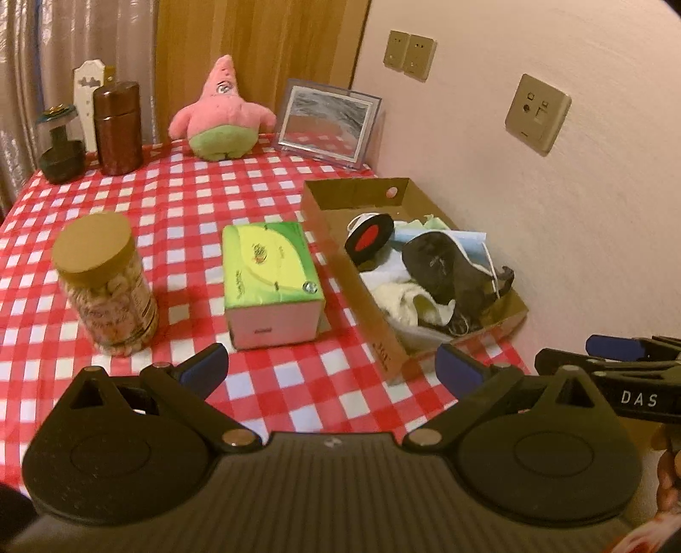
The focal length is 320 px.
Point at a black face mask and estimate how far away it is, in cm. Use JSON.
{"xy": [442, 267], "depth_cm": 37.1}
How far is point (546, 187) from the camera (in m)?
0.326
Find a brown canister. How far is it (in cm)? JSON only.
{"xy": [118, 127], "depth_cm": 48.3}
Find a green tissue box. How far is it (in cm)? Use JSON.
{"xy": [267, 272], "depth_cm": 31.0}
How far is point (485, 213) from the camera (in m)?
0.433
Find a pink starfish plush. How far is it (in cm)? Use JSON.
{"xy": [221, 119], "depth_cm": 56.1}
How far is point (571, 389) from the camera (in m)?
0.072
